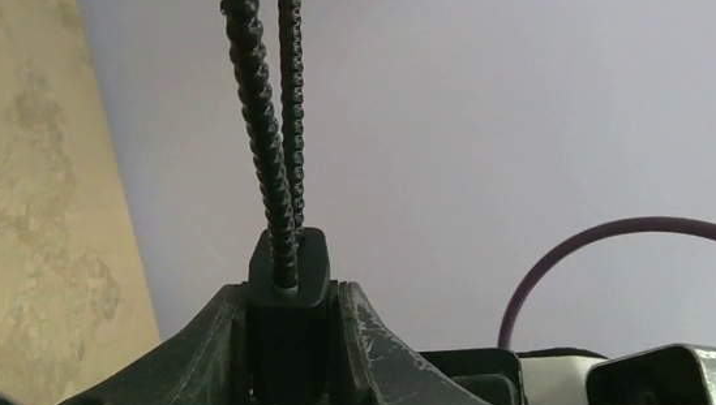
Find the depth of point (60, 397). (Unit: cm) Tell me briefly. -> Somewhere near 51.5cm.
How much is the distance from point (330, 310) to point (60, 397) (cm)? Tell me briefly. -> They're about 50.1cm apart.
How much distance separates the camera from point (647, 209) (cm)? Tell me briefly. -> Somewhere near 70.3cm.
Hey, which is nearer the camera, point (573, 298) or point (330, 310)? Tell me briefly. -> Point (330, 310) is in front.
